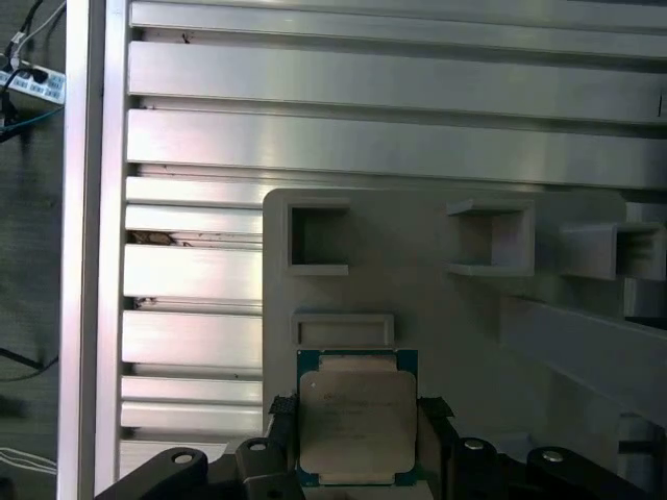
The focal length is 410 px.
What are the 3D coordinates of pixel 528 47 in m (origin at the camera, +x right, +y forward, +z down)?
(0.118, 0.246, -0.125)

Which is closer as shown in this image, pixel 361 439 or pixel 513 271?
pixel 361 439

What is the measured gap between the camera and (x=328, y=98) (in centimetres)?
24.3

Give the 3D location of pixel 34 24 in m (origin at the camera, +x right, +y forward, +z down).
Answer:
(-0.752, 1.028, -0.581)

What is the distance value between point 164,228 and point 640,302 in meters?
0.295

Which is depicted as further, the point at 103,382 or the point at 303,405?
the point at 103,382

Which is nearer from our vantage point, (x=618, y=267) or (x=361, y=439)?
(x=361, y=439)

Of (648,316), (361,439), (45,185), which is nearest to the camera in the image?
(361,439)

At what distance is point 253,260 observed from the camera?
245 mm

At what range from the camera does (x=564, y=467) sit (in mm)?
97

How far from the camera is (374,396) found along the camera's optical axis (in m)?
0.145

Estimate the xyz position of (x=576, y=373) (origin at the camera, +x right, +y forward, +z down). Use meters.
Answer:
(0.104, 0.175, 0.051)

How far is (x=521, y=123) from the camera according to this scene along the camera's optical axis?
9.78 inches

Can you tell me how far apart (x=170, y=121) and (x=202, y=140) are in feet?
0.071

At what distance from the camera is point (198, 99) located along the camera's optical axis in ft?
0.795

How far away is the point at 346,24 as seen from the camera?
242 millimetres

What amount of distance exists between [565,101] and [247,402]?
265mm

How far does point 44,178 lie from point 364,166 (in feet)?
3.653

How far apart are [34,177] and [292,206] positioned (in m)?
1.138

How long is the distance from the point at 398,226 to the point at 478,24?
13.1 cm

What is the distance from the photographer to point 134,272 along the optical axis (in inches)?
9.61

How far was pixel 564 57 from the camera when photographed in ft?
0.812

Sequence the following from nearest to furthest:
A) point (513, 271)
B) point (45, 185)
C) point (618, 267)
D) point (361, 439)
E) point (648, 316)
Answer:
point (361, 439)
point (513, 271)
point (618, 267)
point (648, 316)
point (45, 185)
